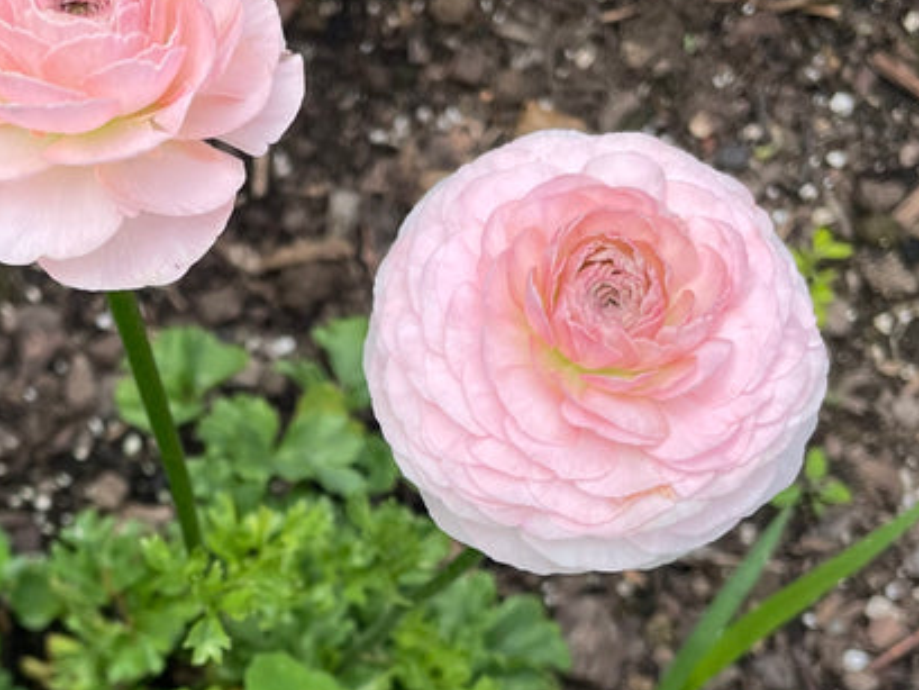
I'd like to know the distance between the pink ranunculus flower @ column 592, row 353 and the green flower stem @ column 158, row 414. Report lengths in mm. 107 millimeters
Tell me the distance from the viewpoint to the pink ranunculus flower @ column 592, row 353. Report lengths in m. 0.453 meters
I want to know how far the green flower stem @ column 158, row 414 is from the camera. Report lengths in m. 0.514 meters
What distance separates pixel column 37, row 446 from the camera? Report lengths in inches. 28.6 inches
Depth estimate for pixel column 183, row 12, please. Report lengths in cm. 44.2 centimeters
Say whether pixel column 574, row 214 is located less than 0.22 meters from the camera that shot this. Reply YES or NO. NO
